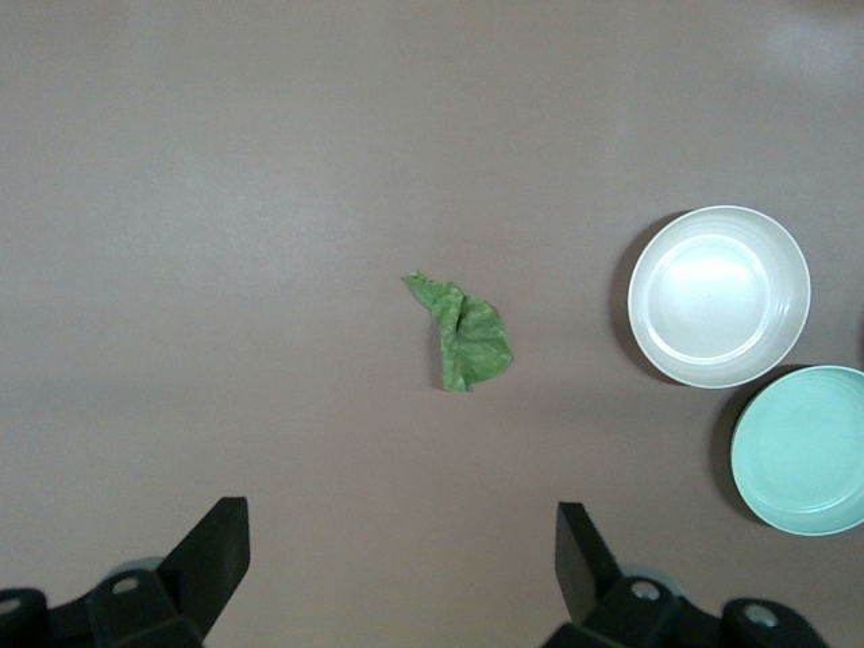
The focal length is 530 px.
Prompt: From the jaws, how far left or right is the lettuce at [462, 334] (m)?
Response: 0.038 meters to the right

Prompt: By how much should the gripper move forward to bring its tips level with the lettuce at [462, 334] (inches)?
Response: 16.5 inches

